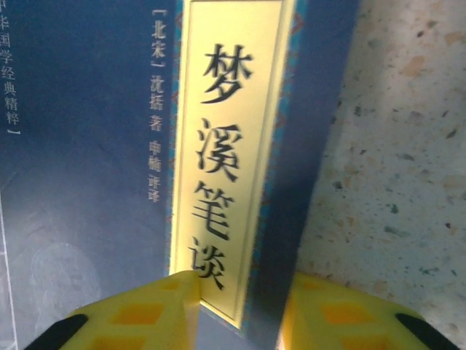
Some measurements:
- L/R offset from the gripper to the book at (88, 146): Left: 5.4 cm.
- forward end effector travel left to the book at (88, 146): 2.8 cm.
